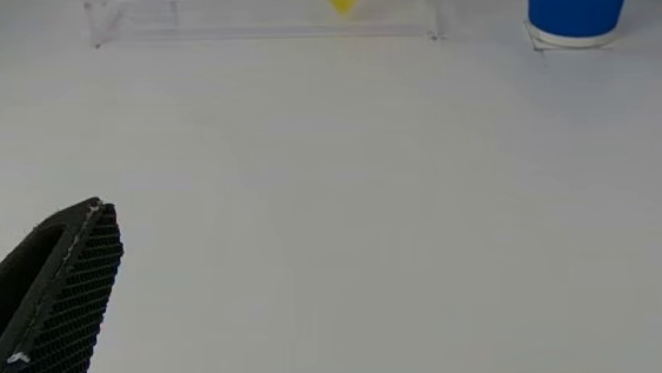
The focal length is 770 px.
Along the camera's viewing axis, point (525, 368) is 28.0cm out.
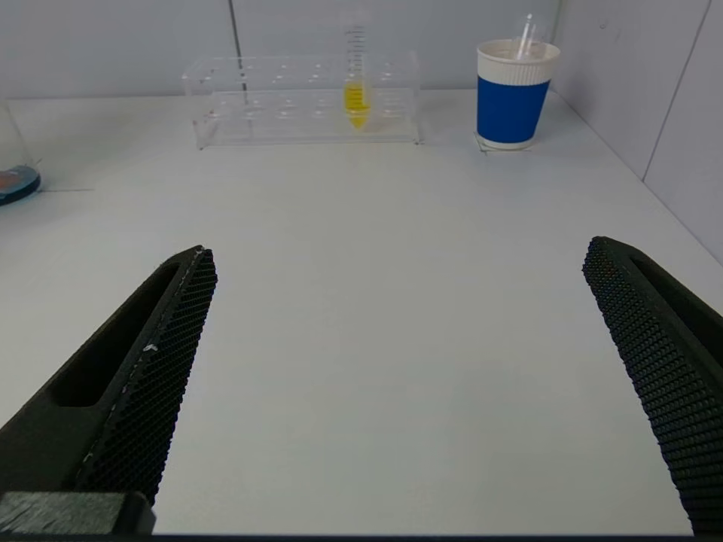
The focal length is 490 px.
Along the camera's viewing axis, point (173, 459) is 23.6cm out.
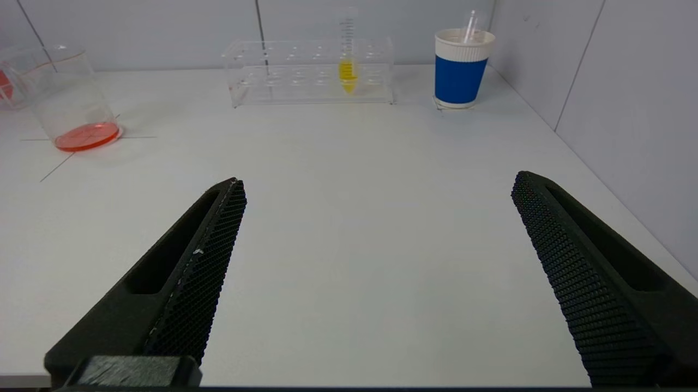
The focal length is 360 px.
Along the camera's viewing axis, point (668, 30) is 28.2cm out.
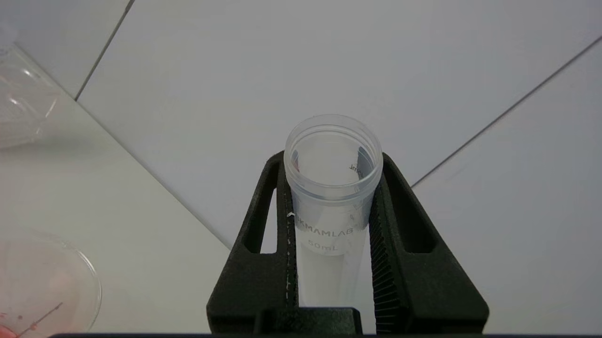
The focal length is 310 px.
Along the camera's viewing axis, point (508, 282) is 38.0cm out.
